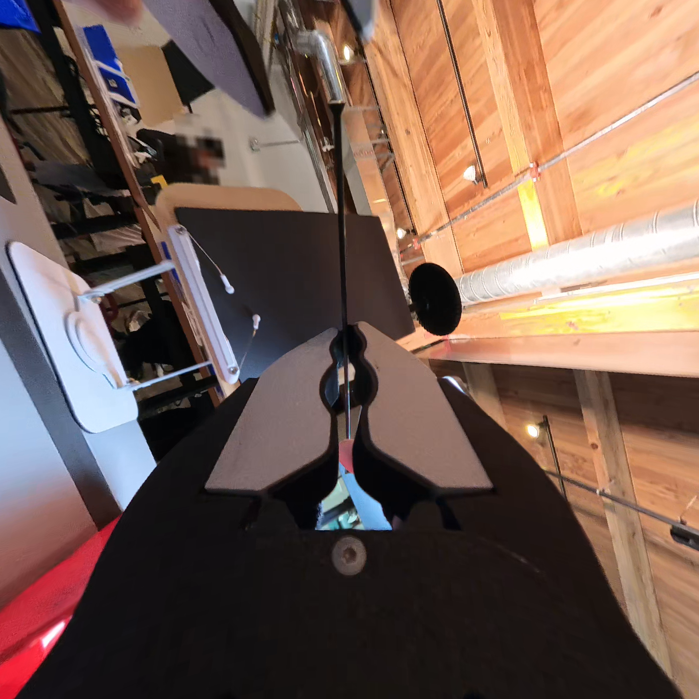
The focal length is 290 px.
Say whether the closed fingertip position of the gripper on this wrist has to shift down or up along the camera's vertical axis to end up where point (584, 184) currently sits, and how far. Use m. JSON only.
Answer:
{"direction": "up", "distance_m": 1.172}

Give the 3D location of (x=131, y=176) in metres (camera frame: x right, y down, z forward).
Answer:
(-0.988, -0.783, 1.327)

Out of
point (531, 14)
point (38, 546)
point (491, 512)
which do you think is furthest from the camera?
point (531, 14)

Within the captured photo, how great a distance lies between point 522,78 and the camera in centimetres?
200.6

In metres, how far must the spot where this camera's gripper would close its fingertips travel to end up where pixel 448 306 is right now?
1.439

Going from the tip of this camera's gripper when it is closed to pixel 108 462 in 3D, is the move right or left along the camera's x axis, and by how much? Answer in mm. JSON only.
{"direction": "left", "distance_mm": 278}

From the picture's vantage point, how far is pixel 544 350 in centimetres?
210.0

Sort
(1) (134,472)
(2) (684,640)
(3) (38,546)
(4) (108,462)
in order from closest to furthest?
(3) (38,546) → (4) (108,462) → (1) (134,472) → (2) (684,640)

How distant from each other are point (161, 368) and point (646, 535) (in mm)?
4548

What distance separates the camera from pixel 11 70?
7.810 ft

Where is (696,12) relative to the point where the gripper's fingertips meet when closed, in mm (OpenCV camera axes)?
(1727, -1665, 1315)

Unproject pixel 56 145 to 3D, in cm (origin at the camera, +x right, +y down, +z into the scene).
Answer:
(-270.5, -188.7, 271.2)

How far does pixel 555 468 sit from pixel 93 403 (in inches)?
154.23

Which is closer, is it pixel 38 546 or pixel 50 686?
pixel 50 686

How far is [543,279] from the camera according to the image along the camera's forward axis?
5.820 feet

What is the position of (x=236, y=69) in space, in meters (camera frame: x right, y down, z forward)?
(-0.037, -0.092, 0.097)

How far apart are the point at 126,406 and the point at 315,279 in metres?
0.348

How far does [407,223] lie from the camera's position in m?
3.997

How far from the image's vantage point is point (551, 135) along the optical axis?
2.102 m

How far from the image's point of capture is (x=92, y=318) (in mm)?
420

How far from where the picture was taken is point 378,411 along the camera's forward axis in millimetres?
83

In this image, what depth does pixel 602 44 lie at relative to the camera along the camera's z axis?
1788mm

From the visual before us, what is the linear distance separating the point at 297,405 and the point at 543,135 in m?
2.872

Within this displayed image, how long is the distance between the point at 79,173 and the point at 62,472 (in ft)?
7.632

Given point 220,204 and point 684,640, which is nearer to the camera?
point 220,204

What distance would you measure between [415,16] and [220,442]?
4.315m

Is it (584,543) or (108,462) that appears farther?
(108,462)
